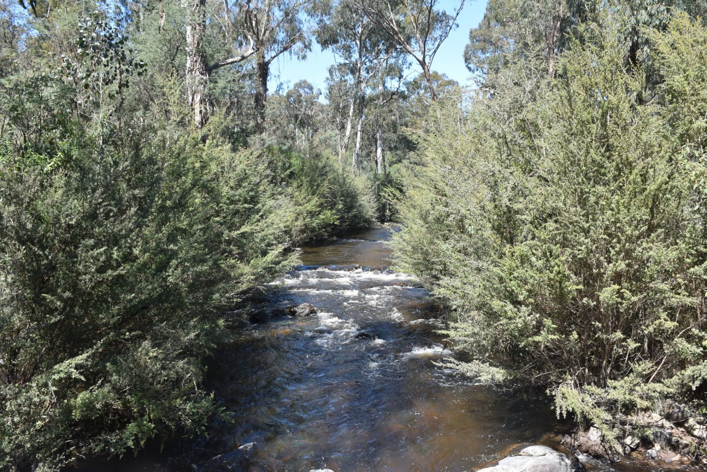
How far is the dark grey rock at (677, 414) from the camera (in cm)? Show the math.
Opposite edges: (668, 407), (688, 418)
Physical size ≈ 23.5 cm
Size in the image = √((688 − 668)² + (418 − 407)²) = 23 px
Focal length ≈ 440 px
Depth = focal length × physical size / size in the image = 440 × 23.5 / 23 = 449.6 cm
